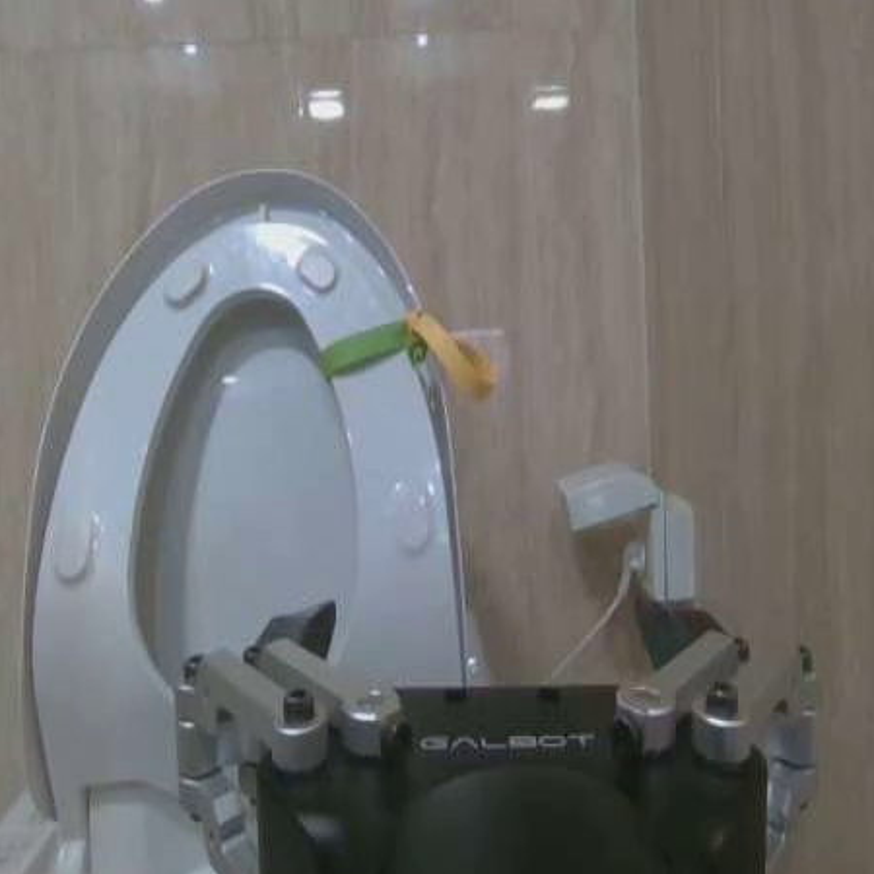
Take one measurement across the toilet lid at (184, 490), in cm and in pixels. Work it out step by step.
Actual size ≈ 37.7 cm
Endpoints: (34, 503), (451, 468)
Size in pixels = √((451 - 34)² + (503 - 468)²) = 418 px
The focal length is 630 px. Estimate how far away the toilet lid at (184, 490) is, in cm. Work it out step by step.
Depth = focal length × actual size / size in pixels = 630 × 37.7 / 418 = 56.8 cm
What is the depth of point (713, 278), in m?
0.706
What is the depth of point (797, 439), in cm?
55.5
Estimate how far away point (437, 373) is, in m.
0.585
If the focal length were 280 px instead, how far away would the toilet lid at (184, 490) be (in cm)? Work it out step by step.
Depth = focal length × actual size / size in pixels = 280 × 37.7 / 418 = 25.3 cm
